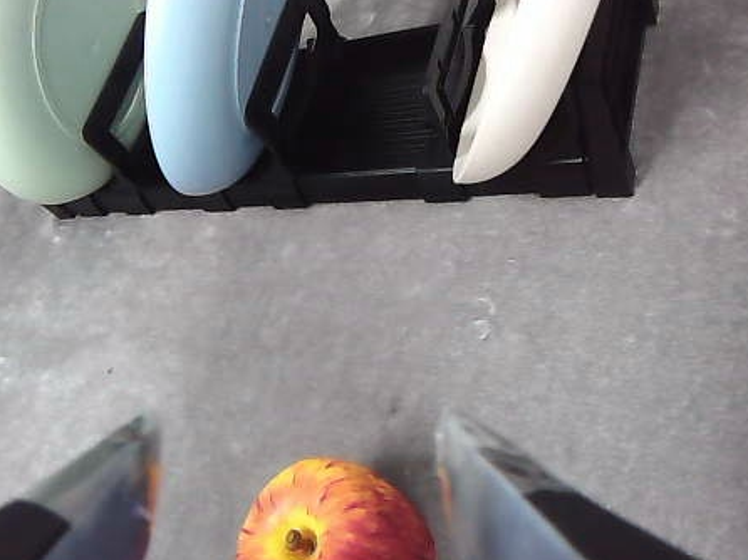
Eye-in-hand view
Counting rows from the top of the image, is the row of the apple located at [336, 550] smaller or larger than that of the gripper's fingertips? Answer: Larger.
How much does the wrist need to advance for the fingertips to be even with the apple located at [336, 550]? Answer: 9.6 centimeters.
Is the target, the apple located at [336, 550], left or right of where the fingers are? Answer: Right.
